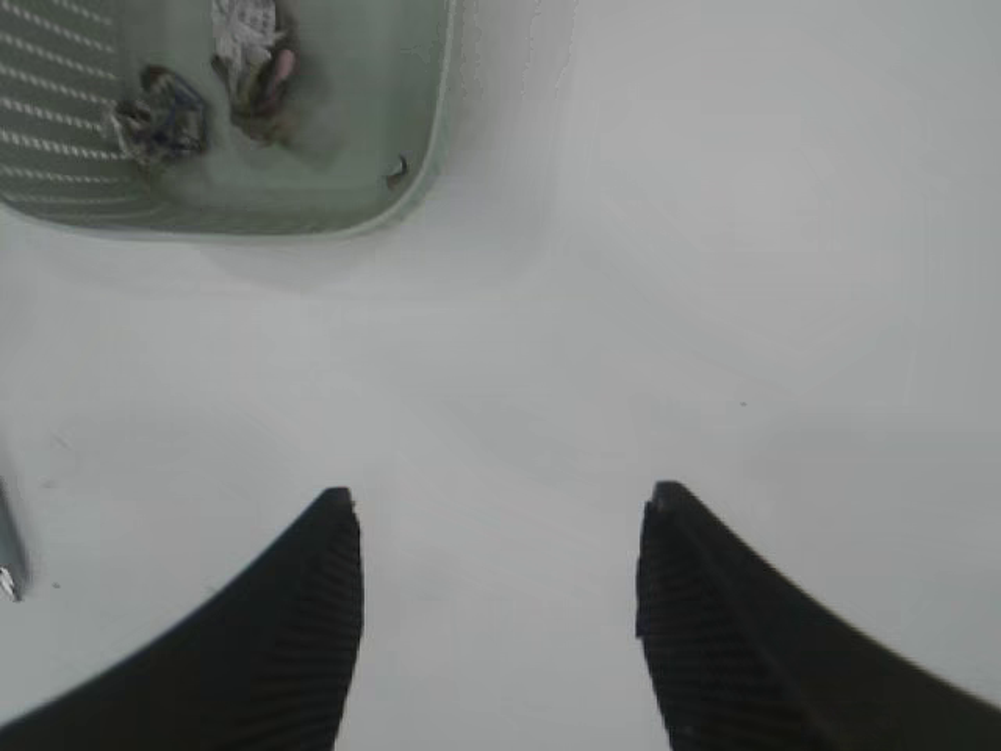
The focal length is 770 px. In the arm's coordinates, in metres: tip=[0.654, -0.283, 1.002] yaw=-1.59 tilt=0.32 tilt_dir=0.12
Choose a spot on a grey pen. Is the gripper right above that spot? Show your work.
Grey pen: at (11, 554)
Where the gripper would land: (508, 352)
Offset right in the picture: about -0.210 m
Offset up in the picture: about -0.085 m
Picture right, in the arm's axes = (cos(yaw), sin(yaw)) = (cos(-1.59), sin(-1.59)) = (-0.019, -1.000)
Picture up, in the arm's axes = (-sin(yaw), cos(yaw)) = (1.000, -0.019)
Move = offset right * picture right + offset up * picture up = -0.210 * (-0.019, -1.000) + (-0.085) * (1.000, -0.019) = (-0.081, 0.212) m
New position = tip + move = (0.654, -0.283) + (-0.081, 0.212) = (0.573, -0.071) m
Length of the move = sqrt((-0.081)^2 + 0.212^2) = 0.227 m
Lined up (within 0.02 m)? 0.227 >= 0.02, so no
